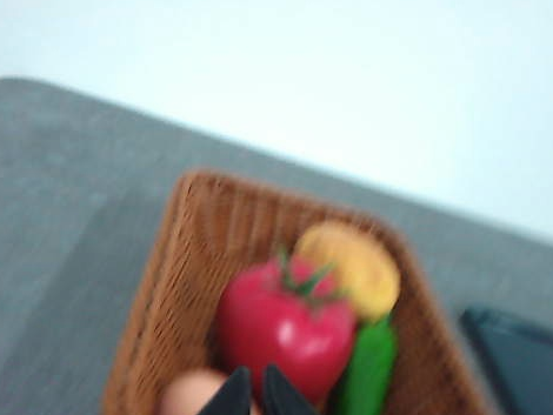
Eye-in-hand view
Operator: Question for the scene: gripper goes 32 centimeters ahead in its facing direction — is the tomato at (284,322) still beyond it?
[1] No [2] Yes
Robot: 1
Operator: Say whether the arm needs to shift left or right to align with the tomato at (284,322).
[1] left [2] right
Robot: 2
